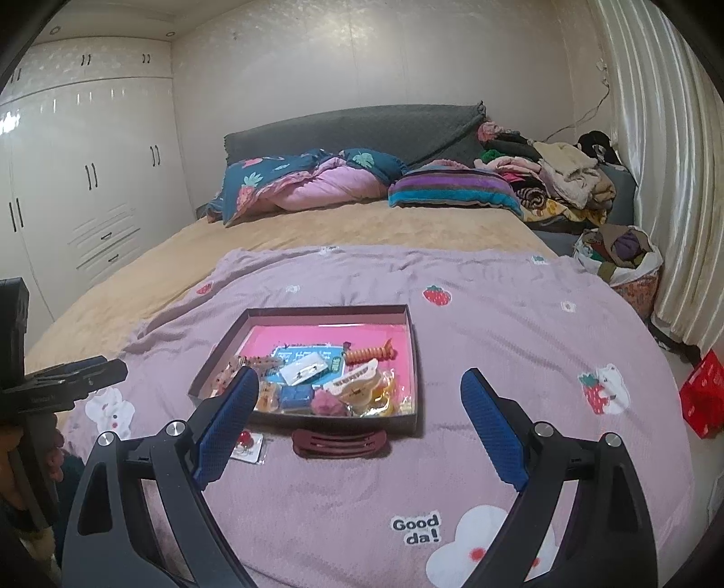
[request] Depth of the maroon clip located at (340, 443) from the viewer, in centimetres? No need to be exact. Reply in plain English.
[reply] The maroon clip located at (340, 443) sits 28 centimetres from the camera.
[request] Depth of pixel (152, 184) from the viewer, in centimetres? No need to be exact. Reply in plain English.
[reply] Pixel (152, 184) sits 196 centimetres from the camera.
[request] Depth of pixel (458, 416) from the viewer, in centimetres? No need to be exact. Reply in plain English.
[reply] Pixel (458, 416) sits 30 centimetres from the camera.
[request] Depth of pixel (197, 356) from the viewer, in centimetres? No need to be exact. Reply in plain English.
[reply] Pixel (197, 356) sits 44 centimetres from the camera.
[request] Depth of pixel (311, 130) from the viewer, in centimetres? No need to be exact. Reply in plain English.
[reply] Pixel (311, 130) sits 189 centimetres from the camera.
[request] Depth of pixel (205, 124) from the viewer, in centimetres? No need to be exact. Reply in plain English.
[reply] Pixel (205, 124) sits 205 centimetres from the camera.
